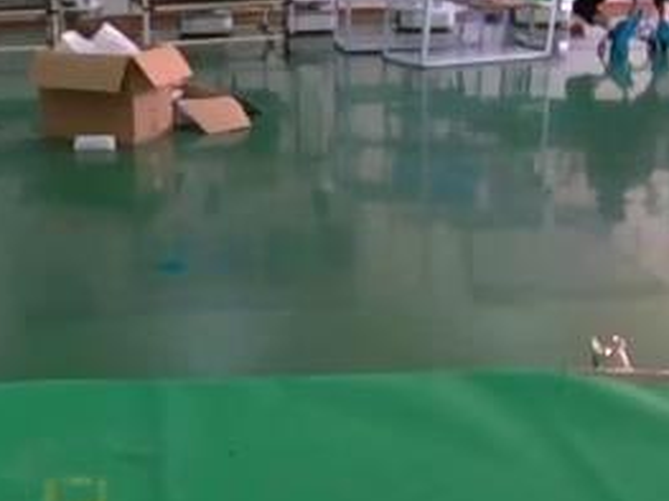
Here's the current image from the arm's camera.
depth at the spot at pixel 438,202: 406.7 cm.
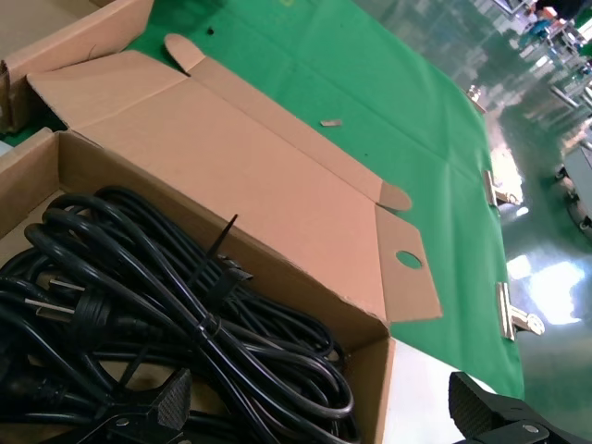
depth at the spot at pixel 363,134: 46.6 cm.
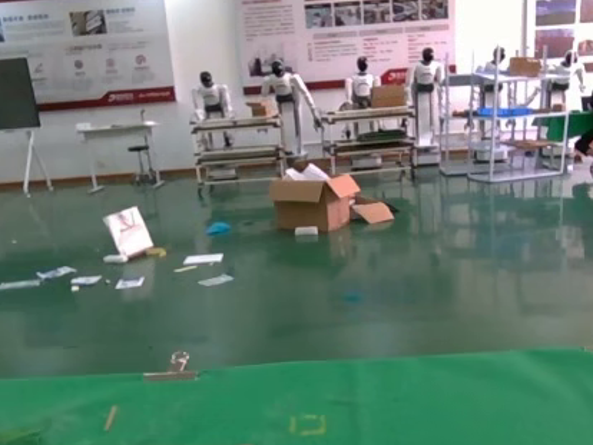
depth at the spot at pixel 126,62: 703.7 cm.
